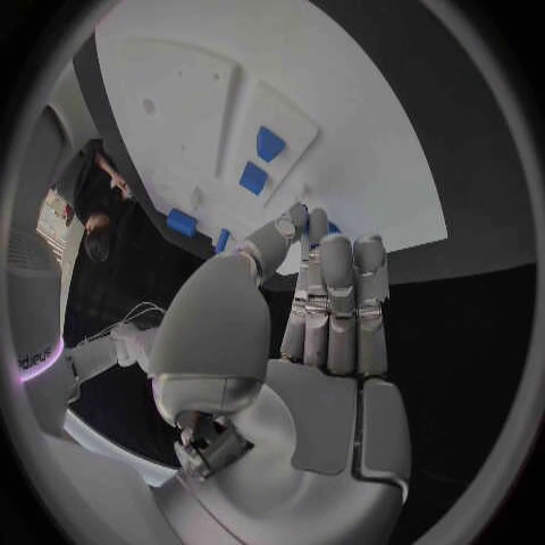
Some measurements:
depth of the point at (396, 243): 16 cm
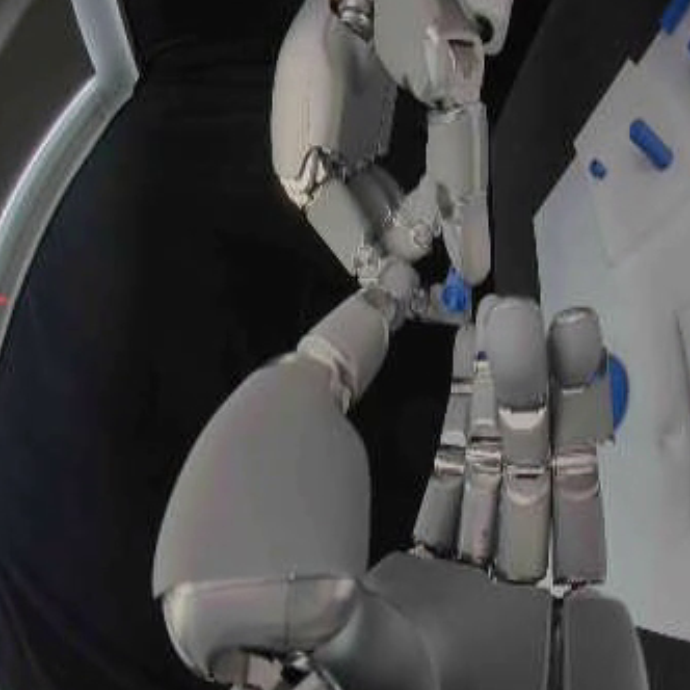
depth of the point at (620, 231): 16 cm
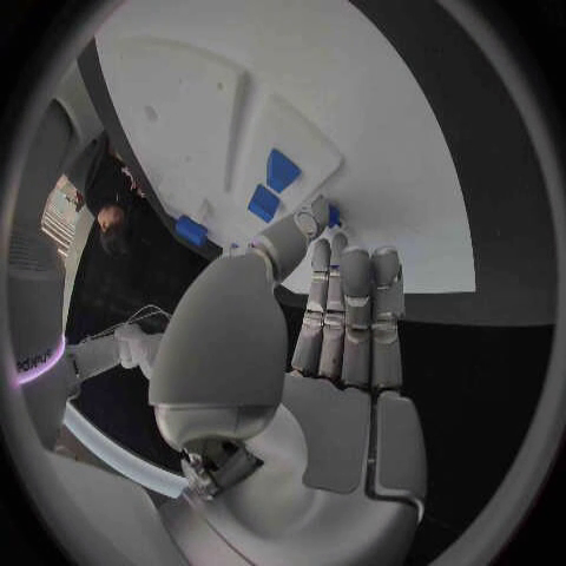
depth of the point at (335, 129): 7 cm
